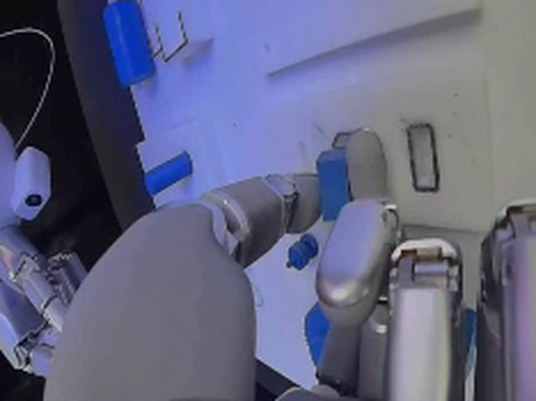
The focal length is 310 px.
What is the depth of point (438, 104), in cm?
10.9
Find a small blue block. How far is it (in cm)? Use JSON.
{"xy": [127, 40], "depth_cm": 23.2}
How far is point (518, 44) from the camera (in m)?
0.086
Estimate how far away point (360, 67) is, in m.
0.132
